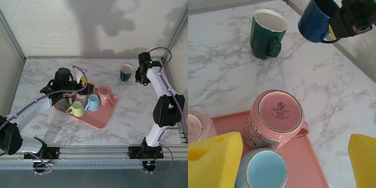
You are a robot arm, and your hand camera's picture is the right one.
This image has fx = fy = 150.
Forward gap along the gripper's pointing direction between gripper tips and the light blue mug at pixel 265,170? Tell me briefly.
Roughly 56 mm ahead of the tips.

How far is the dark blue mug at pixel 314,21 from where the fingertips are? Tell me briefly.
About 332 mm from the dark blue mug at pixel 314,21.

left/right + up/down from the tool axis to the light blue mug at pixel 265,170
Tell me briefly.
I'd say 40 mm left and 115 mm down.

to point at the teal mug at pixel 264,35 how must the gripper move in left right and up down
Tell me briefly.
Adjust 78 mm left and 14 mm up.

Looking at this photo, what's the depth of the teal mug at pixel 264,35? Tell me briefly.
It's roughly 361 mm from the lens.

Work out how far left or right the pink mug at pixel 277,119 is from the claw. Tell me briefly.
29 mm left, approximately.

